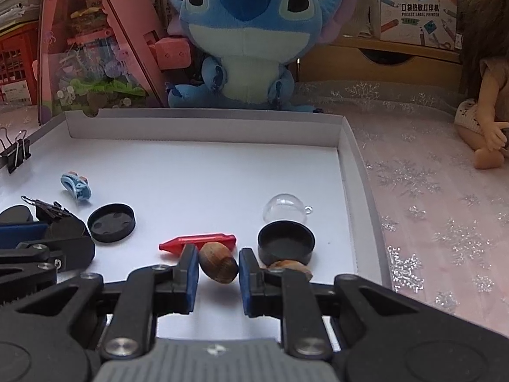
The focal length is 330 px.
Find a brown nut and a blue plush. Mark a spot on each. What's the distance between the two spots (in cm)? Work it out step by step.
Brown nut: at (217, 262), depth ≈ 13.9 cm
Blue plush: at (249, 10), depth ≈ 27.0 cm
Difference in the image plane ≈ 19.1 cm
Depth difference = 27.0 - 13.9 = 13.1 cm
Distance = sqrt(difference in the image plane^2 + depth difference^2) = sqrt(19.1^2 + 13.1^2) = 23.2 cm
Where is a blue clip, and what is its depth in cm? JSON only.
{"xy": [77, 185], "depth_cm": 23.6}
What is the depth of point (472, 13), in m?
0.250
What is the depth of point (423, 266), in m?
0.168
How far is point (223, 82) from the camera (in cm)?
31.6
